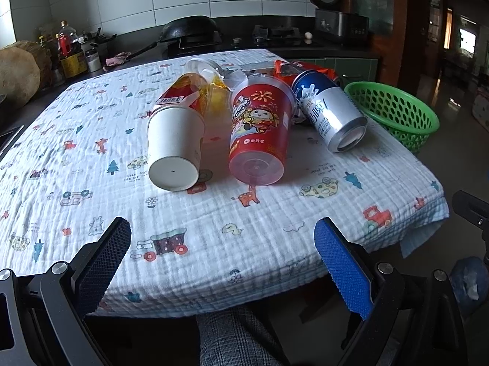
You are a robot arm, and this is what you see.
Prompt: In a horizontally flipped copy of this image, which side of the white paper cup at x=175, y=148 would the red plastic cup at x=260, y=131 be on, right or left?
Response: left

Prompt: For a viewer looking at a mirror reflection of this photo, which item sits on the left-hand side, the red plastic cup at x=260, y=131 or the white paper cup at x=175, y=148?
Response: the red plastic cup

